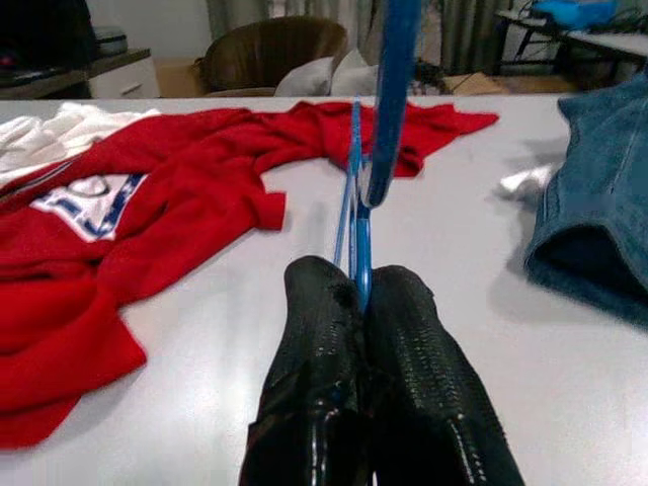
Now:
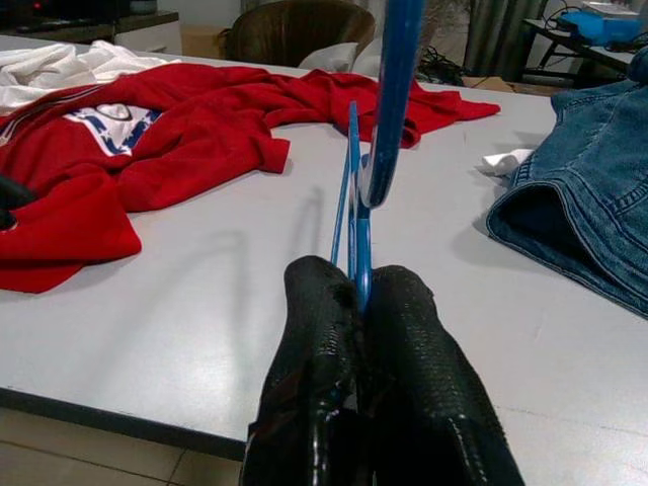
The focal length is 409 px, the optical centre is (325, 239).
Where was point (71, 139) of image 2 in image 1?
[41, 231]
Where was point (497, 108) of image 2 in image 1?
[496, 117]
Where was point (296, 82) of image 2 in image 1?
[281, 118]
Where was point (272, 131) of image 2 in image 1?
[264, 177]
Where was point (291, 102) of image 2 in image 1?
[279, 142]
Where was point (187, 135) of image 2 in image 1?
[173, 200]
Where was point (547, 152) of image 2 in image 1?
[574, 172]
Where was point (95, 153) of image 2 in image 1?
[71, 243]
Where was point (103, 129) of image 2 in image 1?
[78, 211]
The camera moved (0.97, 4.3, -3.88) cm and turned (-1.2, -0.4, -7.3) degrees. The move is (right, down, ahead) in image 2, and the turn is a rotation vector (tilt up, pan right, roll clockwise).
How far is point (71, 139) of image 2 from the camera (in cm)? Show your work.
Same point in image 1: (41, 231)
Lens distortion: small
With the camera's turn undone = (41, 231) rotated by (1.2, 0.4, 7.3) degrees = (49, 187)
Shift in y = 187 - 139 = 48 px
Pixels from centre = 187 - 239 = -52 px
Depth = (focal length × move down - pixels from centre × move ahead) / shift = (409 × 4.3 - (-52) × (-3.88)) / 48 = (1758.7 - 201.76) / 48 = 1556.94 / 48 = 32.4 cm
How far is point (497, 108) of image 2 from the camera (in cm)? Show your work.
Same point in image 1: (496, 117)
Lens distortion: small
With the camera's turn undone = (496, 117) rotated by (1.2, 0.4, 7.3) degrees = (515, 130)
Shift in y = 130 - 108 = 22 px
Pixels from centre = 130 - 239 = -109 px
Depth = (focal length × move down - pixels from centre × move ahead) / shift = (409 × 4.3 - (-109) × (-3.88)) / 22 = (1758.7 - 422.92) / 22 = 1335.78 / 22 = 60.7 cm
